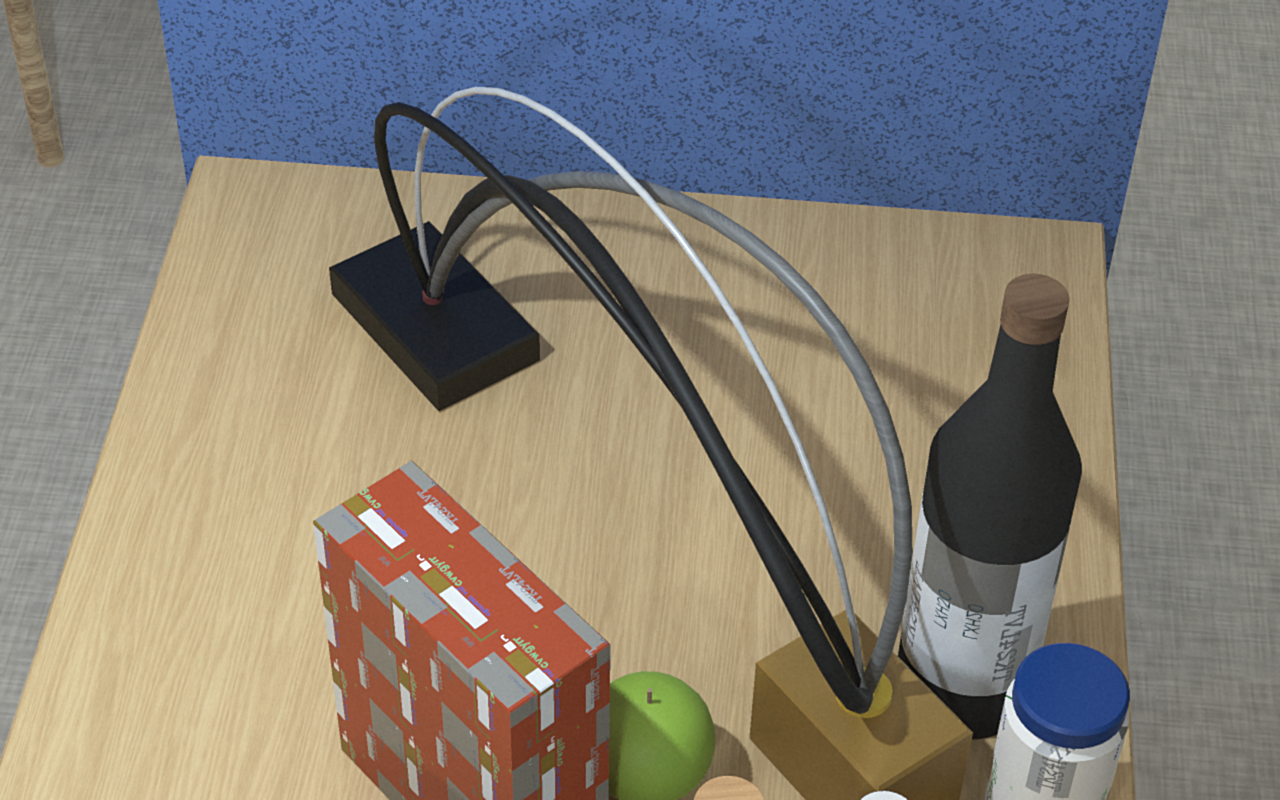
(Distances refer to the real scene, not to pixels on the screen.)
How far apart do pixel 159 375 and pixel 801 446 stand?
1.576 ft

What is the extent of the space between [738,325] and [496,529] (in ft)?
0.916

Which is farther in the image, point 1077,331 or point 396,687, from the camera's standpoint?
point 1077,331

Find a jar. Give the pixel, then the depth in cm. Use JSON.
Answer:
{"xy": [1060, 727], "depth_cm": 119.3}

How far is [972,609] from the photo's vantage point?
124.6 centimetres

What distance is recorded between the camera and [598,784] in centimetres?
120.3

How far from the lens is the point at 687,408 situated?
3.978ft

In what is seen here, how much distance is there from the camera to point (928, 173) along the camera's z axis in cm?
159.4

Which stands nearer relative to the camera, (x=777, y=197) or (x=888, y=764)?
(x=888, y=764)

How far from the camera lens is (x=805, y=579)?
1.229m

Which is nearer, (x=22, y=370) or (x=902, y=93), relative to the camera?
(x=902, y=93)

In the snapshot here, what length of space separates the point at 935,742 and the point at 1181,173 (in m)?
1.479

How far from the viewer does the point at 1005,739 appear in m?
1.230

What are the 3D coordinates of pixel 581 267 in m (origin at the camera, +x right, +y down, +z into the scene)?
(-0.030, -0.067, 1.242)

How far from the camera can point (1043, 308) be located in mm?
1127

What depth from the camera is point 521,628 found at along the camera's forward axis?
3.713 feet

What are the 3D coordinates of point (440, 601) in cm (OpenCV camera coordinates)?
(-9.3, 9.4, 114.2)

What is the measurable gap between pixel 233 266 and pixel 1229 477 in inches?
43.58
